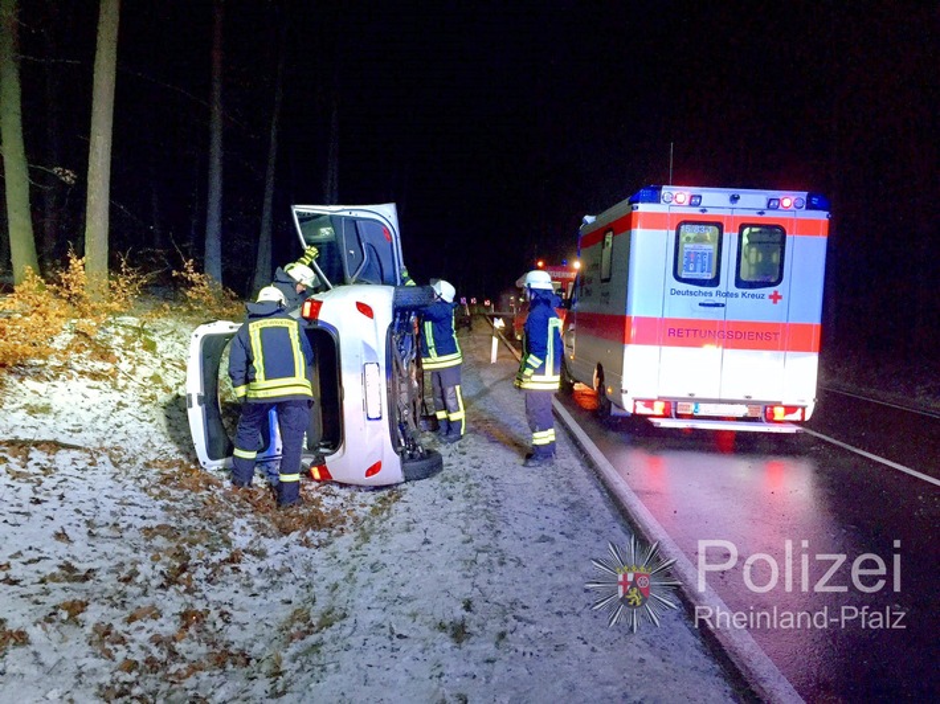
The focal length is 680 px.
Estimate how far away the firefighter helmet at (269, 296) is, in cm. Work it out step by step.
Opposite edges: (257, 295), (285, 298)
Real span ≈ 24.0 cm
Span in pixels = √((285 − 257)² + (298 − 295)²) = 28 px
Depth = focal length × real span ÷ span in pixels = 680 × 24.0 ÷ 28 = 582.9 cm
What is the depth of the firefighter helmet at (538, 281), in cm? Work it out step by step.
Opposite edges: (522, 282), (552, 282)
Real span ≈ 34.0 cm
Span in pixels = 552 − 522 = 30 px
Depth = focal length × real span ÷ span in pixels = 680 × 34.0 ÷ 30 = 770.7 cm
